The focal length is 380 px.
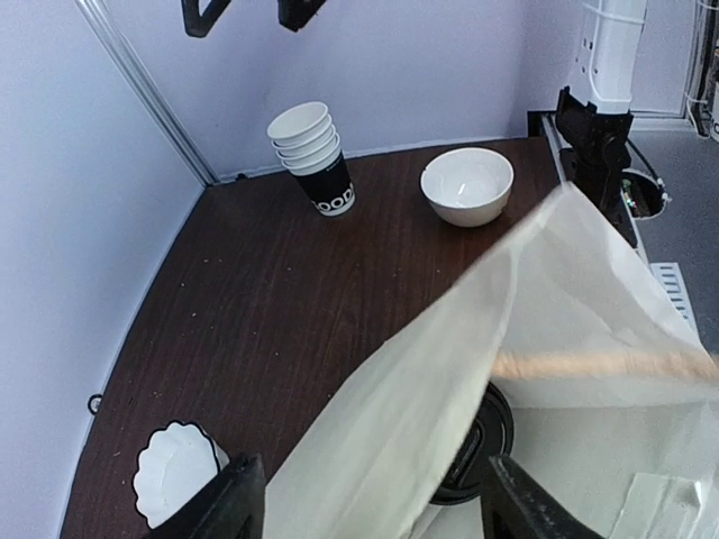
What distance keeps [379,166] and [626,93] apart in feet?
1.331

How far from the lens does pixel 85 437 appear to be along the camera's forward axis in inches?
19.09

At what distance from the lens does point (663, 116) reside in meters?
0.479

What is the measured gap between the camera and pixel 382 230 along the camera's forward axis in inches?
20.57

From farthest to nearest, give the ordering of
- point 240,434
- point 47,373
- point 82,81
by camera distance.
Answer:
point 82,81, point 47,373, point 240,434

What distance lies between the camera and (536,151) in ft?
1.731

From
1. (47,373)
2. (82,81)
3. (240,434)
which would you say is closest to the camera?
(240,434)

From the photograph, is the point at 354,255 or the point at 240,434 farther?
the point at 354,255

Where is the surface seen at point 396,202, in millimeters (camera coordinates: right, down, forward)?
(39, -116, 549)

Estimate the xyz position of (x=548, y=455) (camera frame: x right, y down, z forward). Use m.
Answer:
(0.158, 0.154, 0.284)

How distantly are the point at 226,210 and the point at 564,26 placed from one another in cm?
68.1

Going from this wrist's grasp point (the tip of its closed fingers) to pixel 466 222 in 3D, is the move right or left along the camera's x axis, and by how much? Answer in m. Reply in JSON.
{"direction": "right", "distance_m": 0.117}

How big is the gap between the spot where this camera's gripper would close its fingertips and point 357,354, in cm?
32.8

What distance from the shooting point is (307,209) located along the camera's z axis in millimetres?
606

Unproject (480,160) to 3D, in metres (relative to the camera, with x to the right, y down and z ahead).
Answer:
(0.147, -0.160, 0.469)

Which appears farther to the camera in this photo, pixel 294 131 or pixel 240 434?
pixel 294 131

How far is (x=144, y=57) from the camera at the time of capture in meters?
0.577

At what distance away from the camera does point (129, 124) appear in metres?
0.610

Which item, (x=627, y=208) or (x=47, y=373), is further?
(x=47, y=373)

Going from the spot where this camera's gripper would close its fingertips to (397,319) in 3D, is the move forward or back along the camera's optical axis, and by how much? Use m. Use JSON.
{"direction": "forward", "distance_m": 0.337}

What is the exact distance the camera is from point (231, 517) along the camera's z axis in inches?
2.76

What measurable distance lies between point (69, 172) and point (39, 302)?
0.748 feet

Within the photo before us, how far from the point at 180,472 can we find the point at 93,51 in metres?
0.750

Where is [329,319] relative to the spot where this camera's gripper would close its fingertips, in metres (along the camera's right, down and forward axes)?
(-0.050, -0.006, 0.367)

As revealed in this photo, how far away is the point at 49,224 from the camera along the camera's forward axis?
46.5 cm

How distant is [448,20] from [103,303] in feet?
2.462

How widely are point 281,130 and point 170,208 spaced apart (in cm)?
40.0
